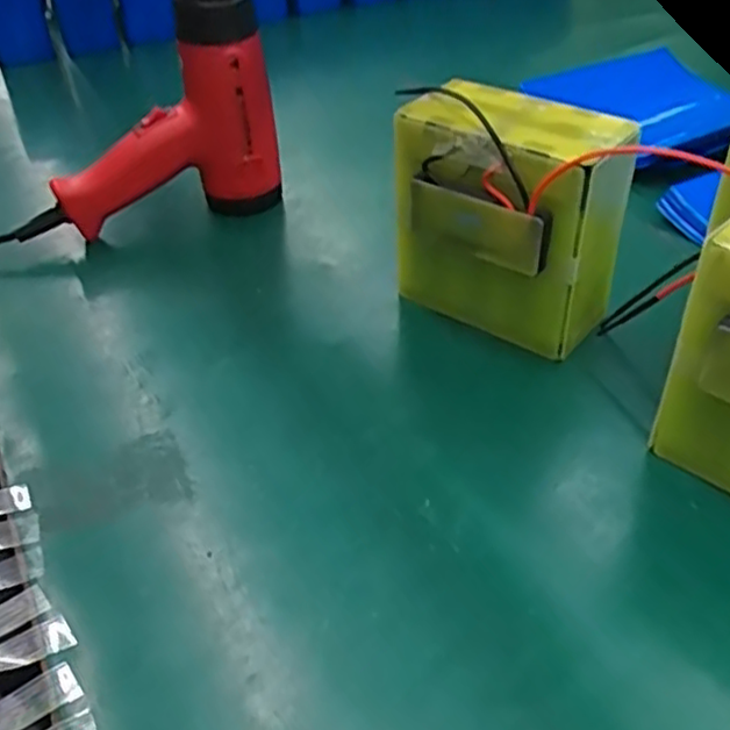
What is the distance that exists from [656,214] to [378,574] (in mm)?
431

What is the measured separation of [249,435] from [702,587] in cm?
27.2

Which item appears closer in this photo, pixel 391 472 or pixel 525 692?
pixel 525 692

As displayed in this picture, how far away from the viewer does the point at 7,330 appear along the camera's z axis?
0.595 m

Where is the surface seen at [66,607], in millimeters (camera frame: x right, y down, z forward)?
(-154, 126, 402)

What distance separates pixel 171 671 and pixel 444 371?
263 millimetres

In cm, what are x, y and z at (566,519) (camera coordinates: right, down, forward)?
(11.1, 8.4, 42.6)

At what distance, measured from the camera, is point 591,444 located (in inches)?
18.69

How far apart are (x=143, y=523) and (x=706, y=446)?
0.315 metres

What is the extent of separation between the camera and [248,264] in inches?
27.16

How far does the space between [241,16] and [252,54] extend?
3.3cm

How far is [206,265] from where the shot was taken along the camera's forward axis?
701mm

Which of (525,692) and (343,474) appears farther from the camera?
(343,474)

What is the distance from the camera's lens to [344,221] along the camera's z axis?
722 millimetres

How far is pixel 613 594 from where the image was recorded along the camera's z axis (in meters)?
0.385

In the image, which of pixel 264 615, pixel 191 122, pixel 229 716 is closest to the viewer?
pixel 229 716

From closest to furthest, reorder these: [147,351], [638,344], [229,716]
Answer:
[229,716]
[638,344]
[147,351]

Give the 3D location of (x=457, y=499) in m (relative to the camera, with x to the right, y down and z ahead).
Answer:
(0.052, 0.076, 0.441)

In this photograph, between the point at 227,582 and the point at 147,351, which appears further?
the point at 147,351

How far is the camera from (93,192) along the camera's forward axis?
64.4 centimetres

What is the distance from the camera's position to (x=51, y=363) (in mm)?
559

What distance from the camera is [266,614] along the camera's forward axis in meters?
0.391

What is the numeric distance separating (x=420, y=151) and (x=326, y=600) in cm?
29.3
